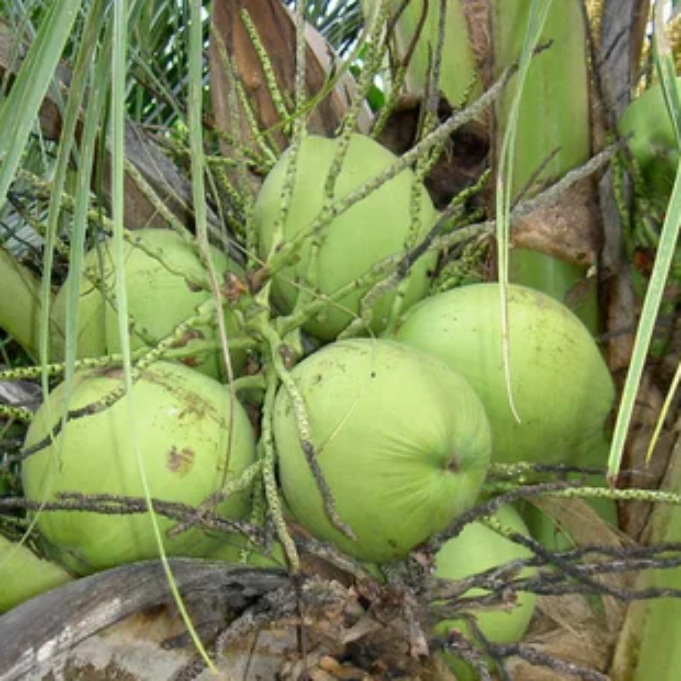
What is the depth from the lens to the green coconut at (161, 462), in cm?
105.8
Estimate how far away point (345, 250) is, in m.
1.178
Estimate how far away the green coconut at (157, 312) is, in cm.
118.5
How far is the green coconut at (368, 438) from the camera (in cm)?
99.9
